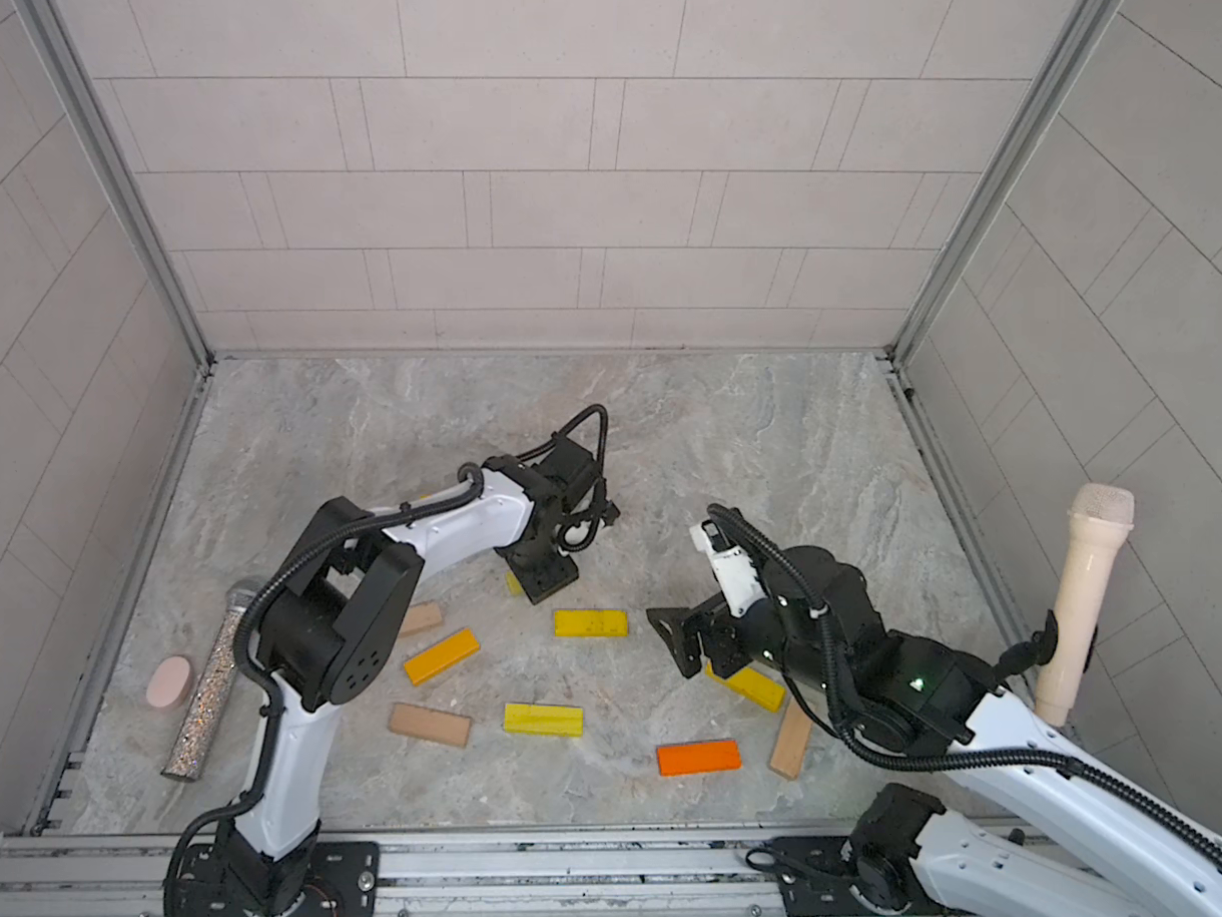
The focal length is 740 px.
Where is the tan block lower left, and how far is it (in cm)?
(431, 726), 84.1 cm
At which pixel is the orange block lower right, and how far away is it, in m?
(720, 755), 0.839 m
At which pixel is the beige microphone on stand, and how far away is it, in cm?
(1100, 517), 66.1 cm
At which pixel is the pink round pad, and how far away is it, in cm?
(168, 683), 85.9 cm
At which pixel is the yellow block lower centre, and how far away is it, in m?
(538, 721), 0.847 m
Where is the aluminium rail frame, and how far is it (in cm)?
(432, 883), 75.1 cm
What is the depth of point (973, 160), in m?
1.011
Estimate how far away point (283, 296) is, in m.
1.149
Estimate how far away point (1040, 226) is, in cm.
94.5
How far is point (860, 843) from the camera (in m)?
0.665
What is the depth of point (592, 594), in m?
0.958
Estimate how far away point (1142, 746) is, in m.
0.792
